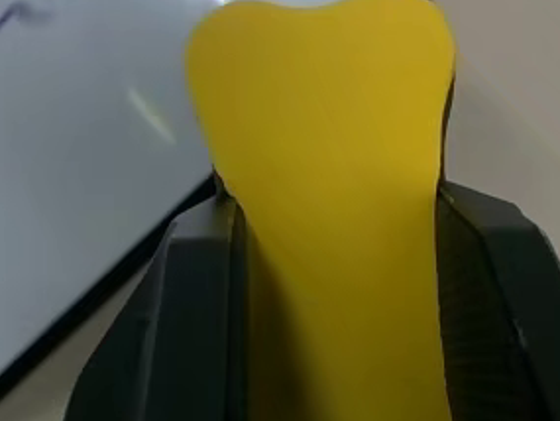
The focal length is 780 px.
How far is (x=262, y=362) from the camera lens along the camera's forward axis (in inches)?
3.73

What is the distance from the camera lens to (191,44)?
0.106 m

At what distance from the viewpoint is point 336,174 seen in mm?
97

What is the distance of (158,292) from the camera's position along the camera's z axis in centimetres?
7.4

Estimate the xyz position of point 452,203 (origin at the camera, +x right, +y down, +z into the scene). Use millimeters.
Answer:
(20, -1, 91)

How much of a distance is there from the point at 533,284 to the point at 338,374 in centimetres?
3.0

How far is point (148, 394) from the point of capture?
0.065 metres

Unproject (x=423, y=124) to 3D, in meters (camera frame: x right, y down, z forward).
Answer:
(0.019, -0.011, 0.100)

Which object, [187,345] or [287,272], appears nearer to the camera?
[187,345]

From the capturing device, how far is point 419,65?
104 millimetres

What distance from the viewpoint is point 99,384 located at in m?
0.067

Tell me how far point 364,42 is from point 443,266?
0.032 metres

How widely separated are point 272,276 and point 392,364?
0.058 feet

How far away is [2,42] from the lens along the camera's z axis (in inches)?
6.89

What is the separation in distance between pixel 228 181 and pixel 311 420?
0.100ft

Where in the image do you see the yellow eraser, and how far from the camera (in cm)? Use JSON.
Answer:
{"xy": [335, 248], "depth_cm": 9.5}
